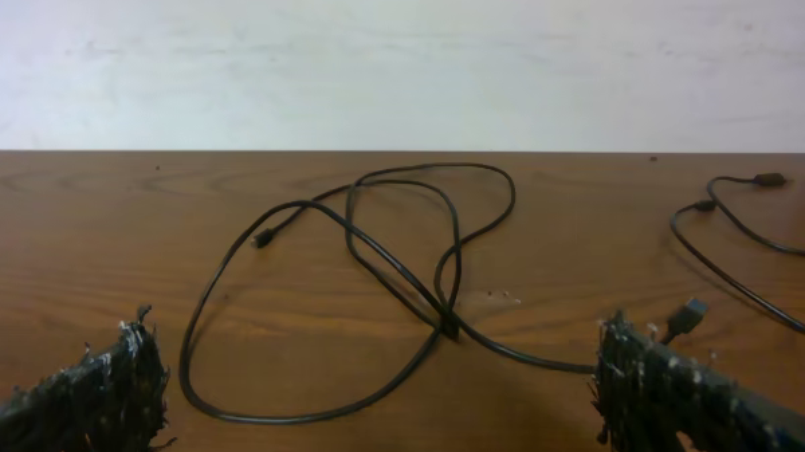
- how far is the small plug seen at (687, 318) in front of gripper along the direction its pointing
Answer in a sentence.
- The small plug seen at (687, 318) lies ahead of the gripper tips, along the gripper axis, by 0.18m.
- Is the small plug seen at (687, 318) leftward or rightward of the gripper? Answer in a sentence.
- To reach the small plug seen at (687, 318), the hand has to go right.
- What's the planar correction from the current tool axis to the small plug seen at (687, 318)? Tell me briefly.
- It's 0.23m right and 0.12m down.
